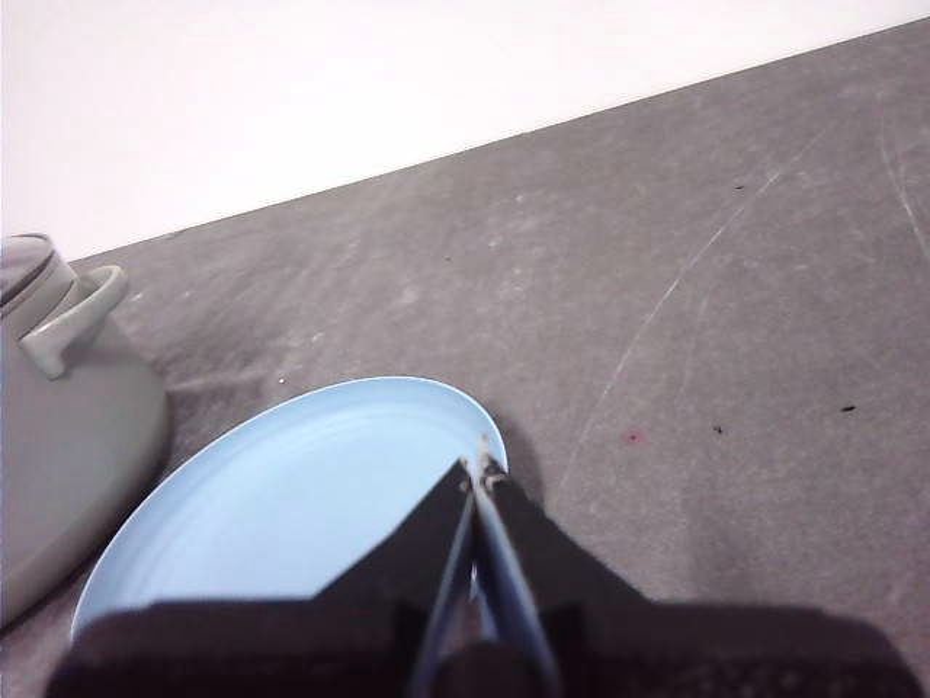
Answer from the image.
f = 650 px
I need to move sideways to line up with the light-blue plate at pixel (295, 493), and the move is 0.092 metres left.
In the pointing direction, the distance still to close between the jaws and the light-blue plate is 0.172 metres.
